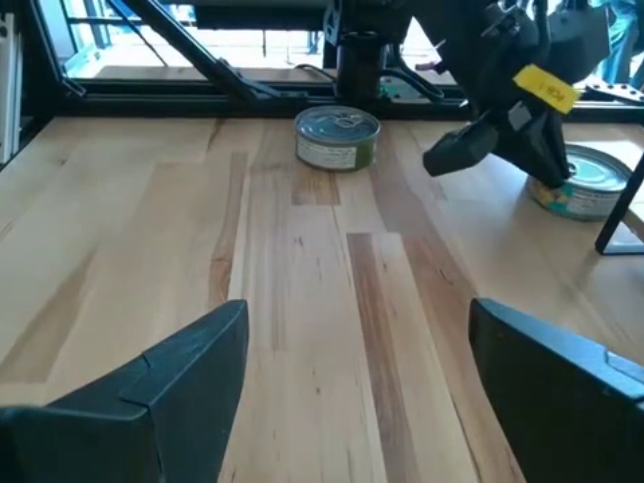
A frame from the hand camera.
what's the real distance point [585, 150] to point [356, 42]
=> roughly 26.2 centimeters
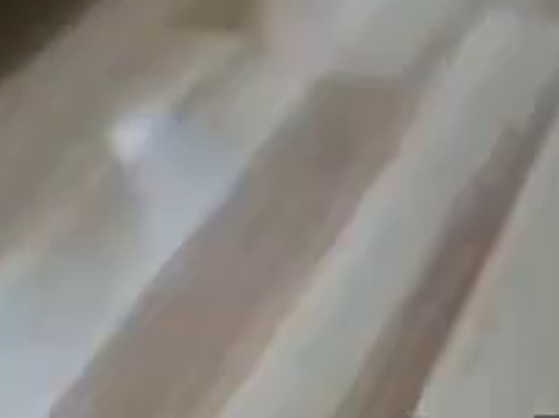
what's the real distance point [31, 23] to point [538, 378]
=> roughly 27.9 centimeters
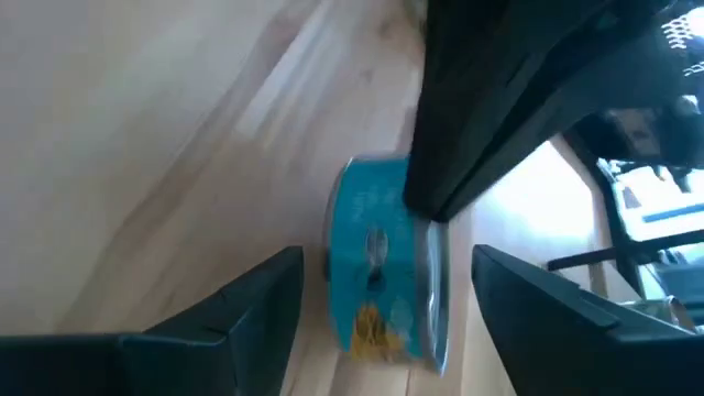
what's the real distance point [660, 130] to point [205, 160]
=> roughly 17.7 centimeters
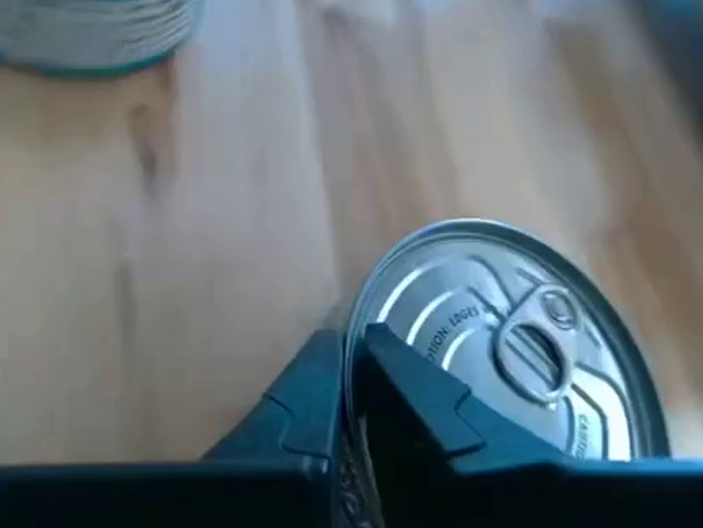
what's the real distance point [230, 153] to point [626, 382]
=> roughly 11.2 centimeters
